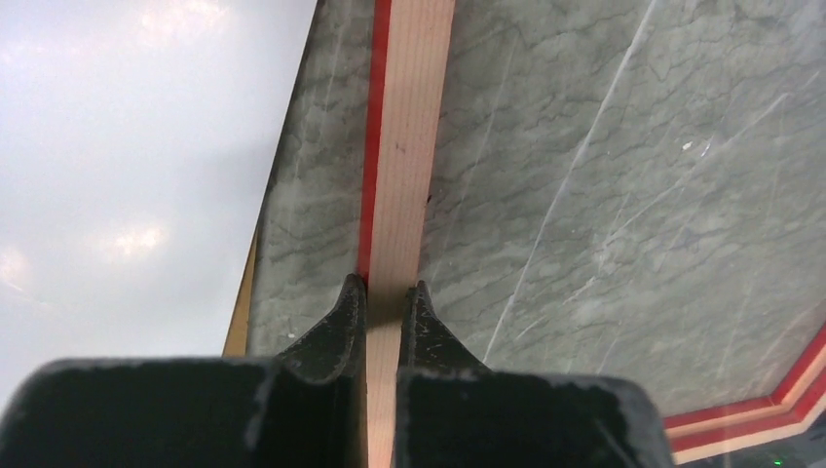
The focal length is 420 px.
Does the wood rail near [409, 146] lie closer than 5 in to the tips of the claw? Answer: Yes
